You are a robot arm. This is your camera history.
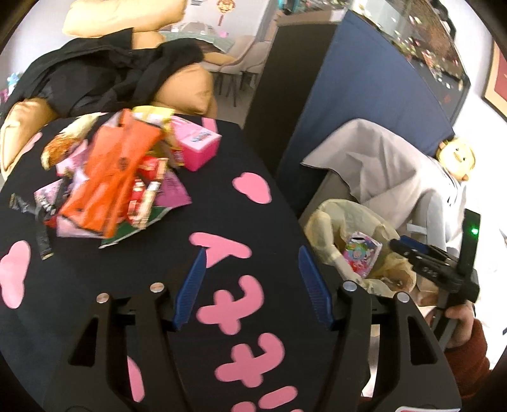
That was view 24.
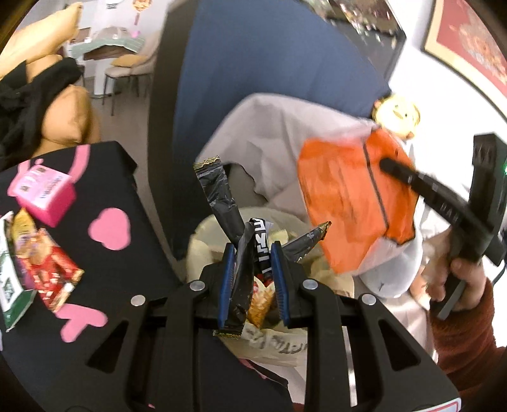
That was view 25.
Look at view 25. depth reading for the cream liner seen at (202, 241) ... 9.9 inches
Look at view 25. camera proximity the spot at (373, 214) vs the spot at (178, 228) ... the spot at (373, 214)
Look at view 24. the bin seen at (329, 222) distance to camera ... 11.9 inches
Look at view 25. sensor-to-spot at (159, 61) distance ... 18.6 inches
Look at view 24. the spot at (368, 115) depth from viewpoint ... 18.2 inches
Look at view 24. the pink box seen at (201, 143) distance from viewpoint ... 11.0 inches
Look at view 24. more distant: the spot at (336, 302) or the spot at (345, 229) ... the spot at (345, 229)
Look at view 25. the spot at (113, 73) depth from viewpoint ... 46.0 inches
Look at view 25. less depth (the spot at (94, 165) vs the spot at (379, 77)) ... the spot at (94, 165)
